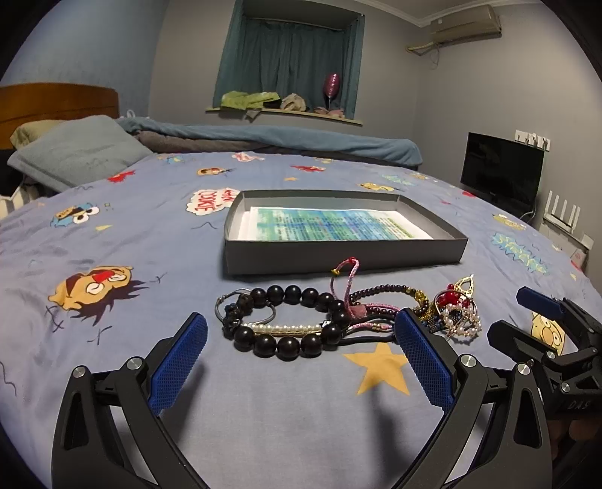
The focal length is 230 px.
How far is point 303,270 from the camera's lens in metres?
0.222

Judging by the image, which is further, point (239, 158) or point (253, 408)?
point (239, 158)

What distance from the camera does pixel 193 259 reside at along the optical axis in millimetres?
229

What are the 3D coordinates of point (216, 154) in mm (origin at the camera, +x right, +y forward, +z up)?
(-376, 920, 422)

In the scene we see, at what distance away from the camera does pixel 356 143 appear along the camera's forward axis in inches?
46.68

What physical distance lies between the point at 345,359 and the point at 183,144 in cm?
121.3

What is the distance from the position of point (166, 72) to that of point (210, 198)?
2.352 metres

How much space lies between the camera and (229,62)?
169.6 centimetres

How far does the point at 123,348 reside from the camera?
110 millimetres

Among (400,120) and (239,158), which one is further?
(400,120)

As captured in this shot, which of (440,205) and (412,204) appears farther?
(440,205)

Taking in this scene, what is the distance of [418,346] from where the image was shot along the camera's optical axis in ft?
0.271

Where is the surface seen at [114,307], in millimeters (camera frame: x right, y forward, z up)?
(-150, 137, -47)

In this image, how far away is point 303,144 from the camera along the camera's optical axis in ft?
3.758

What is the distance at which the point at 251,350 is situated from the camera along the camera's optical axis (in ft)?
0.450

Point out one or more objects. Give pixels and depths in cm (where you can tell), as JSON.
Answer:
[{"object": "big-bead bracelet", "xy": [289, 324]}, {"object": "shallow grey cardboard box", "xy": [338, 252], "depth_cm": 21.8}, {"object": "pillow", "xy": [75, 151]}, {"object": "blanket", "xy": [282, 137], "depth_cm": 112.2}, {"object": "bed sheet", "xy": [150, 233], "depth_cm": 26.6}, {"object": "blue cartoon-print bedsheet", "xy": [263, 406], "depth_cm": 10.2}]

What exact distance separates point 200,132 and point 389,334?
4.030ft

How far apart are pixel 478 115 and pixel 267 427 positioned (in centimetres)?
232.7
